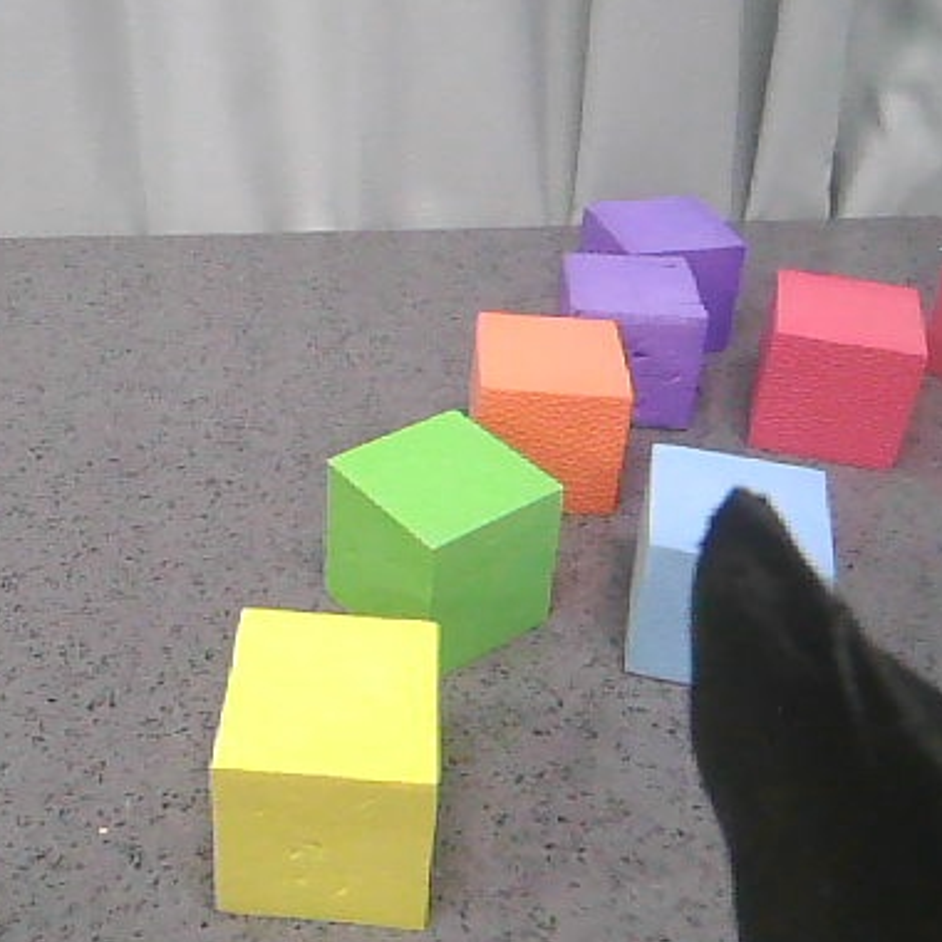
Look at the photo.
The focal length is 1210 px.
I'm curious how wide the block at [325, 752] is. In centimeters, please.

5.9

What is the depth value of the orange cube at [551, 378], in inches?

19.1

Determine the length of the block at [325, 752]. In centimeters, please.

8.4

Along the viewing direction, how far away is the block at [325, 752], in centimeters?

32.2

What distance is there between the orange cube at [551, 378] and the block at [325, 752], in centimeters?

21.0

